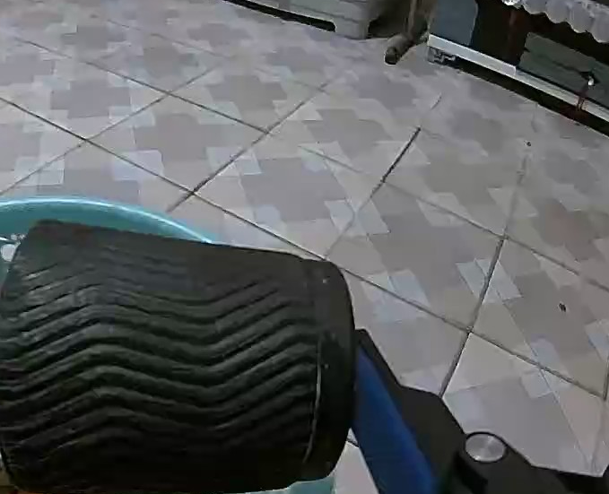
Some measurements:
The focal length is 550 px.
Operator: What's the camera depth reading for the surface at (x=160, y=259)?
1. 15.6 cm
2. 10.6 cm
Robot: 2
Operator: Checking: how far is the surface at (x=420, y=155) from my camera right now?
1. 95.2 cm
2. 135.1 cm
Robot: 2
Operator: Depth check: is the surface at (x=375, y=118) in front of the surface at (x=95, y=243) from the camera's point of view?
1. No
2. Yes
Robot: 1
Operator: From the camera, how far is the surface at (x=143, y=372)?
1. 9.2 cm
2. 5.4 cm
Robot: 1
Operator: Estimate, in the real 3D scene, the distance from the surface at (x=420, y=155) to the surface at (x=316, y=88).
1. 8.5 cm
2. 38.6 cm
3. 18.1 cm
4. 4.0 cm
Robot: 2
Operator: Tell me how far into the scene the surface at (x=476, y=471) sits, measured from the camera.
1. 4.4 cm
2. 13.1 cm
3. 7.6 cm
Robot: 3
